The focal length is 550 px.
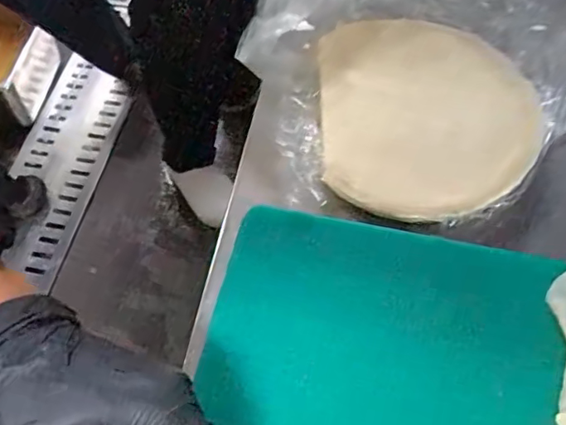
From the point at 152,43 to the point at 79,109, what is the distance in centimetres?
40.4

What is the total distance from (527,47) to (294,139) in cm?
22.1

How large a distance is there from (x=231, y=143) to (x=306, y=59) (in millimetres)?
984

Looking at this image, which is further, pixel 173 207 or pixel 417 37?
pixel 173 207

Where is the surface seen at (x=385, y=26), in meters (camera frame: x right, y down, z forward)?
(0.085, -0.153, 0.452)

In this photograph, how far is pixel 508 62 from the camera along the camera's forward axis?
0.427 metres

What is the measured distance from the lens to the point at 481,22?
471 millimetres

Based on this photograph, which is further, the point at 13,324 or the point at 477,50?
the point at 477,50

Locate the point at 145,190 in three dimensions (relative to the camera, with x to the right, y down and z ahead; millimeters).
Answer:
(-361, -58, 1442)

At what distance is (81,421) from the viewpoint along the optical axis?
0.213 m

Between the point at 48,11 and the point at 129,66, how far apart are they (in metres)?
0.219

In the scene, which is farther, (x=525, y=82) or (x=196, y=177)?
(x=196, y=177)

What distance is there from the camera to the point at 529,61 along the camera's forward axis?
0.452 m

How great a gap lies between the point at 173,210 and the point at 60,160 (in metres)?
0.353

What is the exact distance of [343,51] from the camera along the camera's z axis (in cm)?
44.3

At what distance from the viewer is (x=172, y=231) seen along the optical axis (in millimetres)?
1411

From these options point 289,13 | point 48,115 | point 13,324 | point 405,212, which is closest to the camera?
point 13,324

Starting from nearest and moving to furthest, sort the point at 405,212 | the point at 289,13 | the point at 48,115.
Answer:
the point at 405,212, the point at 289,13, the point at 48,115

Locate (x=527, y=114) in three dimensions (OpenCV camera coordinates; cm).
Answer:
(17.8, -7.2, 40.0)

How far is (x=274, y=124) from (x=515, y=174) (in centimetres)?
16.9

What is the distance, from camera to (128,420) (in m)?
0.220

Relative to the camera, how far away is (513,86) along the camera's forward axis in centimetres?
40.8

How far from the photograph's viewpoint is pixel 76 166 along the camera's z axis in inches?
58.20
